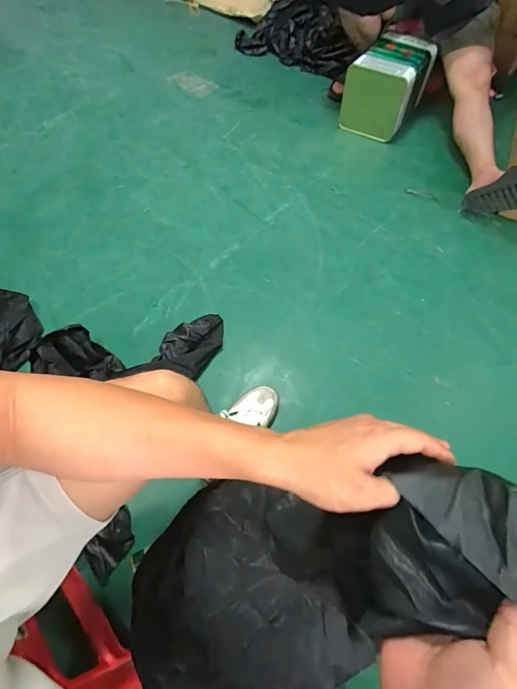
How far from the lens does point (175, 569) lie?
0.55 metres

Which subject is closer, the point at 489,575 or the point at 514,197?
the point at 489,575

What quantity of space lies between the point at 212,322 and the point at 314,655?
754mm

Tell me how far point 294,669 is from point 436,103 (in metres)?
1.87

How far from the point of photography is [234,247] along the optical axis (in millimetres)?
1203

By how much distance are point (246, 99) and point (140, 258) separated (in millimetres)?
988

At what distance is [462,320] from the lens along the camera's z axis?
110.1 cm

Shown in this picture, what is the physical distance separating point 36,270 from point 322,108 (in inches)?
51.56

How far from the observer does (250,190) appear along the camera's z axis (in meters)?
1.34

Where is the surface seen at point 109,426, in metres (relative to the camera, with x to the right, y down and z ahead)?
(-0.129, 0.071, 0.322)

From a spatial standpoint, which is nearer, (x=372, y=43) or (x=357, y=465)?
(x=357, y=465)

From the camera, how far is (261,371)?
991 mm

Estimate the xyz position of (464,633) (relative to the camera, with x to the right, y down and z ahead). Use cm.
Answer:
(14.8, 20.8, 26.8)

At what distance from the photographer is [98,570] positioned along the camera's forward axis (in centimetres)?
74.6

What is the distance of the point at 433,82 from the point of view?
1.47 metres

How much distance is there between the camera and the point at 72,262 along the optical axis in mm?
1181

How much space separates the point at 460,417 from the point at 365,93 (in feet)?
4.27

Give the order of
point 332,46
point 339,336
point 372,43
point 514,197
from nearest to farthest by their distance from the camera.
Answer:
point 339,336, point 514,197, point 372,43, point 332,46

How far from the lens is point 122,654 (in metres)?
0.65

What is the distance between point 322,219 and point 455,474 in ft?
3.57

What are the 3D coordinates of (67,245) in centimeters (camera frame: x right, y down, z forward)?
(-62.6, -32.6, 121.9)

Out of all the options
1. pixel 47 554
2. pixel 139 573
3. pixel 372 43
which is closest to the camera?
pixel 47 554

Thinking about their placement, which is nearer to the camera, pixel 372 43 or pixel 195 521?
pixel 195 521
